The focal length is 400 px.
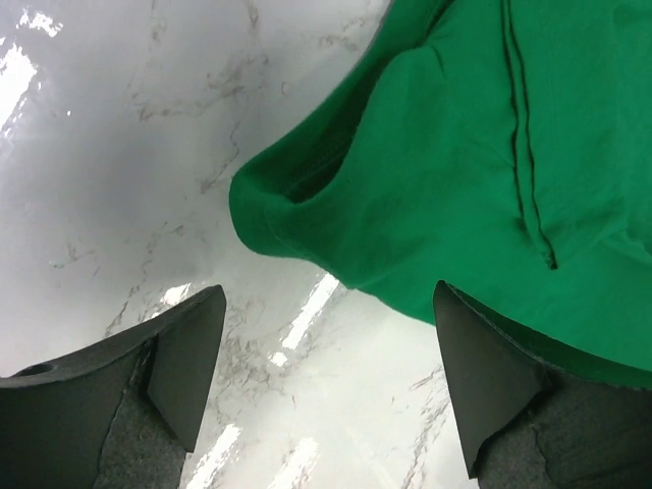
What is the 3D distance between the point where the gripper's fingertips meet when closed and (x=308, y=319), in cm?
4.7

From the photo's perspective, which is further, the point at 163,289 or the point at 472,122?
the point at 472,122

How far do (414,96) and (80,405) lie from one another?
0.482 feet

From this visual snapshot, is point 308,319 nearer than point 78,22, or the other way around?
point 78,22

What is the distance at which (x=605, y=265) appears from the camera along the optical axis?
0.30 metres

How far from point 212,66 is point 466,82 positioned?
106 mm

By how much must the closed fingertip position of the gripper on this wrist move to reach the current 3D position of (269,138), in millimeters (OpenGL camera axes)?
(-22, 60, -3)

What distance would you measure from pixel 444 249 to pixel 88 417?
17.0cm

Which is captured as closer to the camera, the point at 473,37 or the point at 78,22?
the point at 78,22

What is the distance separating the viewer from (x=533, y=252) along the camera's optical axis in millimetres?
246

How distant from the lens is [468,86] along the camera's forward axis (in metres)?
0.17

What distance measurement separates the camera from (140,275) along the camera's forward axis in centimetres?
14.8

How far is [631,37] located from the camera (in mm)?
221

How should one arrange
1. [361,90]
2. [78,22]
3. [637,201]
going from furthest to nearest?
[637,201]
[361,90]
[78,22]

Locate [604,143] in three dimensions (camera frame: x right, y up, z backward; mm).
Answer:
(152, 57, -220)

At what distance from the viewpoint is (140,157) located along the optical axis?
134 mm

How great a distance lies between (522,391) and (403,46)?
0.442 ft

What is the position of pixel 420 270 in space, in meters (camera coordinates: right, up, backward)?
(0.044, -0.012, -0.199)

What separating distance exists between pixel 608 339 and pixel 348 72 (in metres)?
0.35

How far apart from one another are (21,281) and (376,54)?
15.0 cm

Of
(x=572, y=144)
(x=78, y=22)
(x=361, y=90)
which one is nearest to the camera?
(x=78, y=22)

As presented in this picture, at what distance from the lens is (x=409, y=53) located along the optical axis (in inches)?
5.78

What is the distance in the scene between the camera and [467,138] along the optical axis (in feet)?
0.60

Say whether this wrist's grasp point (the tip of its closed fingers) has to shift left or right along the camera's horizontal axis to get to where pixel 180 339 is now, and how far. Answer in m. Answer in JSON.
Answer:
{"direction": "left", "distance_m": 0.039}

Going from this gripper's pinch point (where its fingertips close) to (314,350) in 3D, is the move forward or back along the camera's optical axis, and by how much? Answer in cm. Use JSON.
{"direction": "forward", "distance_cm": 5.2}

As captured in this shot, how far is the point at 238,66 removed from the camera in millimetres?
138

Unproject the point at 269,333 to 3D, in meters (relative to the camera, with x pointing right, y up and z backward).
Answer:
(-0.029, -0.041, -0.184)
